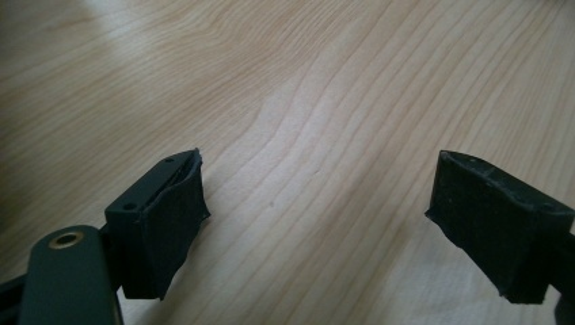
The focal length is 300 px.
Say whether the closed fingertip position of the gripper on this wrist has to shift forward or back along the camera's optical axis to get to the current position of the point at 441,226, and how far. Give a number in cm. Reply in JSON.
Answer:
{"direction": "back", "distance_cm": 2.4}

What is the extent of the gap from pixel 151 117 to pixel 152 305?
6.8cm

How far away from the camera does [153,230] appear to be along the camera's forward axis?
0.062 metres

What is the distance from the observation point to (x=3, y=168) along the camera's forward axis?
0.101m

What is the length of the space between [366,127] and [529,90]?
0.295ft

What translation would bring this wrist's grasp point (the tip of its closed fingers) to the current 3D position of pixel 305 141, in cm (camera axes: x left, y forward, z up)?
(0.2, 0.4, 1.6)

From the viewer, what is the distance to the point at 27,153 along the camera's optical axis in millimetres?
104

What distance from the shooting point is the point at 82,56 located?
0.124m

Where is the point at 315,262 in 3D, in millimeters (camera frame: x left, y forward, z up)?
(-9, 99, -33)

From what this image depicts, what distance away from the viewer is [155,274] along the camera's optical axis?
6.3cm

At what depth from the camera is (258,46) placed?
0.447ft

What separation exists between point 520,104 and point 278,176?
0.121 metres

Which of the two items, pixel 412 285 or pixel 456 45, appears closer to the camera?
pixel 412 285

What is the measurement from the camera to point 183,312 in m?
0.089

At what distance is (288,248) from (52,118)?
10.1 cm

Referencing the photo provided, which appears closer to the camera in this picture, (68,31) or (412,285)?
(412,285)

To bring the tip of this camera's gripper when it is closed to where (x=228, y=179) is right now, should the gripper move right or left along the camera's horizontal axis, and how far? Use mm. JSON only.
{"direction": "left", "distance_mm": 31}

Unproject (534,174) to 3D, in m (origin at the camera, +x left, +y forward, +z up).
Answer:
(-0.104, 0.122, -0.005)

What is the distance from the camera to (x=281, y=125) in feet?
0.393

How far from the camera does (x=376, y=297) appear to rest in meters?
0.096

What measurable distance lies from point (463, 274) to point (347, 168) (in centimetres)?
5.4

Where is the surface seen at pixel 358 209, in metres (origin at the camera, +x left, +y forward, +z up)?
(-0.026, 0.108, -0.017)

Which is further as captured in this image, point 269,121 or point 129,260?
point 269,121

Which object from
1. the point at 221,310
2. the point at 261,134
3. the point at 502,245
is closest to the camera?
the point at 502,245

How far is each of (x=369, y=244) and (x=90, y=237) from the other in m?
0.083

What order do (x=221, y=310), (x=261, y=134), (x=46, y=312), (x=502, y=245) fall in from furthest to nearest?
(x=261, y=134)
(x=221, y=310)
(x=502, y=245)
(x=46, y=312)

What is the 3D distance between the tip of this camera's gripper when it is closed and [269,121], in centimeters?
3.0
